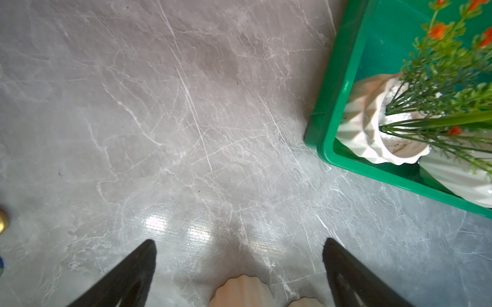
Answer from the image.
**Question:** lateral delta fingertips to the orange flower near (436, 33)
A: left 0.11 m B: right 0.11 m
**Answer:** B

**Question:** Shift the hand to face the white ribbed pot near (357, 134): how much over and up or down?
A: right 0.12 m, up 0.02 m B: left 0.12 m, down 0.02 m C: right 0.12 m, down 0.02 m D: left 0.12 m, up 0.02 m
**Answer:** A

**Question:** Would a 0.024 m advance of the TCP along its approach vector fall short of the orange flower near (436, 33)?
A: No B: Yes
**Answer:** B

**Question:** How far must I push the gripper forward so the fingertips line up with the white ribbed pot near (357, 134)?
A: 0.10 m B: 0.06 m C: 0.18 m D: 0.03 m
**Answer:** A

